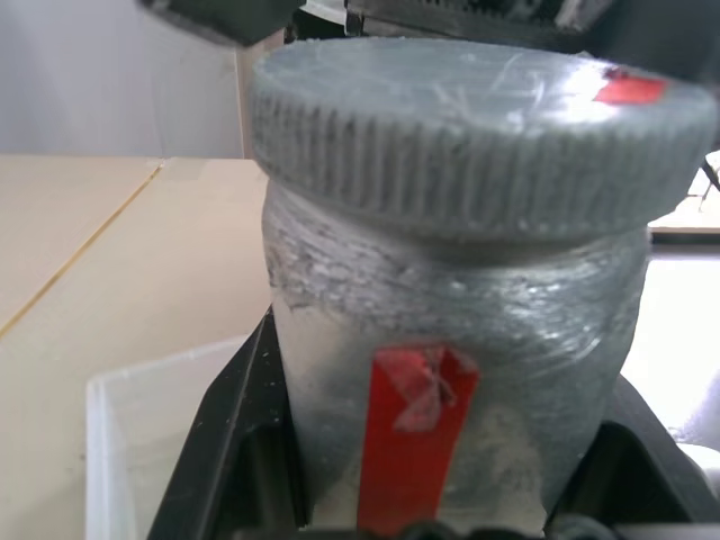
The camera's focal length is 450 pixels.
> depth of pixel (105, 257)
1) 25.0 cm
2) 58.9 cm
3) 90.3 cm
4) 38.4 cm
4
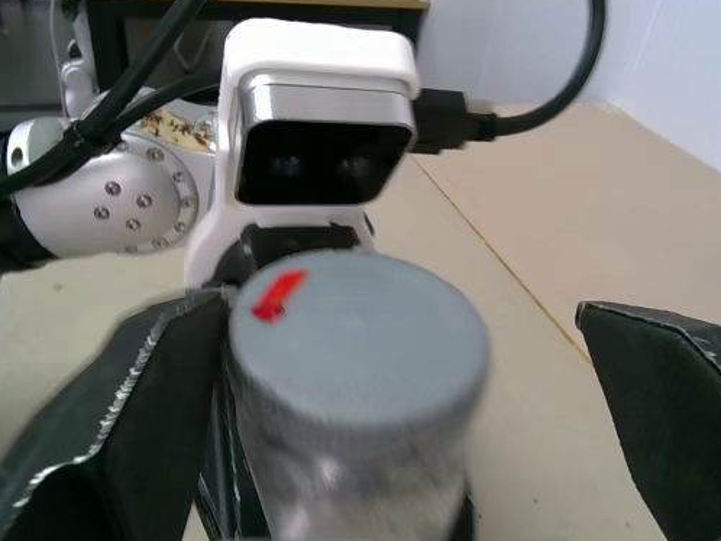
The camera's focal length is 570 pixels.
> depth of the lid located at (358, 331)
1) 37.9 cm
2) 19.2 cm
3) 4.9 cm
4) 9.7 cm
4
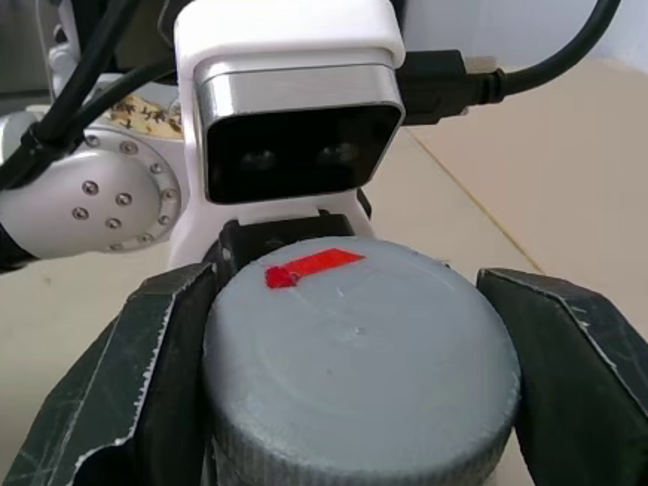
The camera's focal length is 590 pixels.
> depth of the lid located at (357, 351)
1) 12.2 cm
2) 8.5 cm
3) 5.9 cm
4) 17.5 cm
2
